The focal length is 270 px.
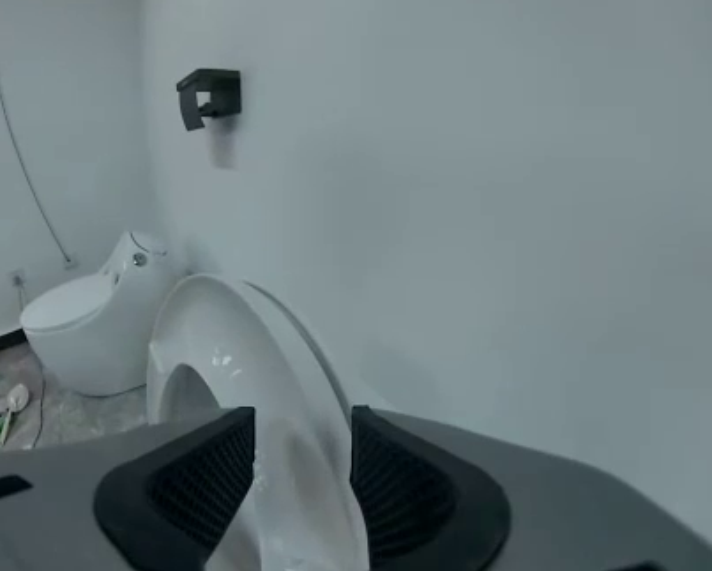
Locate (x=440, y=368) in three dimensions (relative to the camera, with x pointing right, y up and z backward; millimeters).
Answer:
(133, -127, -407)

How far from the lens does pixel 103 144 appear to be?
87.1cm

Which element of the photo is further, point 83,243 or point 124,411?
point 83,243

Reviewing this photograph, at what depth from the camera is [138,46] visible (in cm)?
78.5

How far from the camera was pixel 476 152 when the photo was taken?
0.28 meters

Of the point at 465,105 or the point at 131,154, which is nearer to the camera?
the point at 465,105

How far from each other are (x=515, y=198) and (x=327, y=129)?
0.29 m

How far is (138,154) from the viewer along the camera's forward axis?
3.388 feet

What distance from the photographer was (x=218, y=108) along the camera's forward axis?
0.48 m

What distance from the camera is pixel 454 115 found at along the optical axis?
276 millimetres

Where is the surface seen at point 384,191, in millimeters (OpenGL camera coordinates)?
(43, 133, -371)

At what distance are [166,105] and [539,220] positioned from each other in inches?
47.30

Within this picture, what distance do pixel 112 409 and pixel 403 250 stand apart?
3.923 ft

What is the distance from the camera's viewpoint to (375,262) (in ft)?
1.39

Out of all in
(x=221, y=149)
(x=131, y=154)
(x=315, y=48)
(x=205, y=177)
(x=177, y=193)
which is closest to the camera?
(x=315, y=48)

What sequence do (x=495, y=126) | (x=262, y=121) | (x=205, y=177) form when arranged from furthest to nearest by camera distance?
(x=205, y=177)
(x=262, y=121)
(x=495, y=126)

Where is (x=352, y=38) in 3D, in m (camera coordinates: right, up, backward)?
(0.013, 0.356, -0.302)

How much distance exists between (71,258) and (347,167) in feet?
5.30

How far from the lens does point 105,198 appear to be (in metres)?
0.98

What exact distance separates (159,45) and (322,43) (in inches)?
37.51

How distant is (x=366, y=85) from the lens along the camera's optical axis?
0.32 metres

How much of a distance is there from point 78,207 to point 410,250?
1627mm
